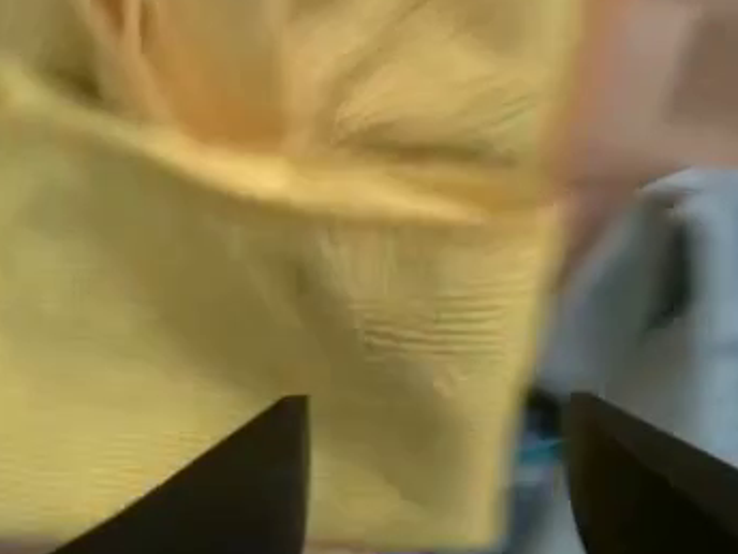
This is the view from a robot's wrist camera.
Operator: would 30 mm of forward travel leave the gripper short of the yellow microfiber towel at column 48, row 280
Return a boolean.
Robot: true
Operator: Vertical misalignment, gripper frame, to the yellow microfiber towel at column 48, row 280: how much and which way? Measure in millimetres.
Robot: About 7 mm up.
Operator: What's the range from the camera to the cloth at column 734, row 299? Measure in millimetres.
Robot: I'd say 206 mm.
Operator: Which way is the cloth at column 734, row 299 from the fingertips, left or right, and how far? Measure in millimetres.
Robot: Should be 97 mm right.
Operator: So is the yellow microfiber towel at column 48, row 280 left of the fingers, or right of them?
Robot: Left, that's it.
